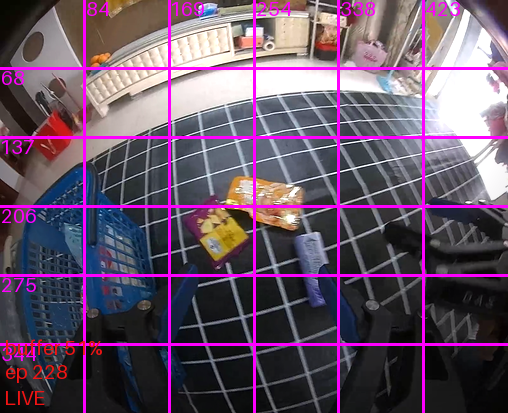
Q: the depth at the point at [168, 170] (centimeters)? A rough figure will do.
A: 27 centimetres.
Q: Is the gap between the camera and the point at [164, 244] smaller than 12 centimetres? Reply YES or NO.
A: NO.
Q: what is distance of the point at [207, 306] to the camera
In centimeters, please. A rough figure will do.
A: 20 centimetres.
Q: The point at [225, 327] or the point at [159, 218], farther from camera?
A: The point at [159, 218].
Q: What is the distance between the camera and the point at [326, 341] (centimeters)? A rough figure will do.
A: 18 centimetres.
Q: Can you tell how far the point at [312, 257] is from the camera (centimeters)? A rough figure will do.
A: 20 centimetres.
